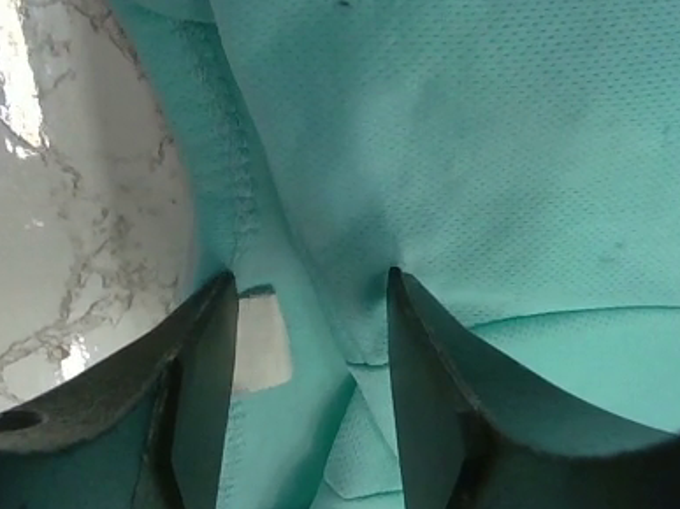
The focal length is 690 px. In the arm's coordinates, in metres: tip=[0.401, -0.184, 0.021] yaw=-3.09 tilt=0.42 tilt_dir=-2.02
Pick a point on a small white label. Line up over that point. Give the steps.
Small white label: pixel (264, 365)
Where the gripper would land: (304, 280)
Gap right in the image ≈ -0.009 m
Gap up in the image ≈ -0.026 m
Image right, in the arm's axes = (cos(yaw), sin(yaw)) = (cos(-3.09), sin(-3.09)) = (-0.999, -0.052)
Image up, in the arm's axes = (-sin(yaw), cos(yaw)) = (0.052, -0.999)
Move = gap right * image right + gap up * image up = -0.009 * (-0.999, -0.052) + (-0.026) * (0.052, -0.999) = (0.008, 0.026) m
Target = tip + move = (0.401, -0.184) + (0.008, 0.026) = (0.409, -0.158) m
Distance to move = sqrt(0.008^2 + 0.026^2) = 0.027 m
Lined up before moving (within 0.02 m)? 0.027 >= 0.02, so no
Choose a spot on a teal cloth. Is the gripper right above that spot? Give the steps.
Teal cloth: pixel (580, 111)
Where the gripper would land: (304, 280)
Gap right in the image ≈ 0.055 m
Gap up in the image ≈ 0.039 m
Image right, in the arm's axes = (cos(yaw), sin(yaw)) = (cos(-3.09), sin(-3.09)) = (-0.999, -0.052)
Image up, in the arm's axes = (-sin(yaw), cos(yaw)) = (0.052, -0.999)
Move = gap right * image right + gap up * image up = 0.055 * (-0.999, -0.052) + 0.039 * (0.052, -0.999) = (-0.053, -0.042) m
Target = tip + move = (0.401, -0.184) + (-0.053, -0.042) = (0.348, -0.226) m
Distance to move = sqrt((-0.053)^2 + (-0.042)^2) = 0.068 m
Lined up (within 0.02 m)? 0.068 >= 0.02, so no
